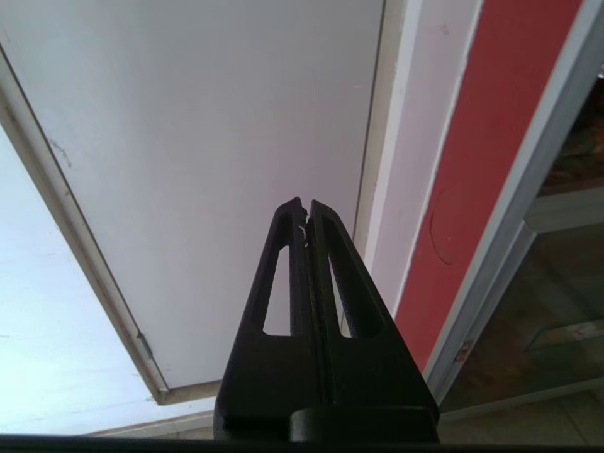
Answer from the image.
what's the real distance the surface at <404, 139> to the surface at <422, 206>
(in m) Leave out the unit.
0.162
Work out how far the surface at <422, 206> is from the camera's viewpoint. (in m) Leave out the unit.
0.792
Between the surface at <211, 290> and the surface at <516, 53>, how far is it, in m? Leave out the unit.
0.670
Find the distance between the surface at <229, 82> and the camera. (in m) Leave out the unit.
0.569
Checking: how far is the surface at <95, 75> from the surface at <229, 82>, in m? Leave out the unit.
0.176
From this vantage point, how far off is the surface at <516, 53>, in m? Leave out the unit.
0.517
how far away is the surface at <211, 290> from the camera in this shot
(in m) Leave out the unit.
0.868
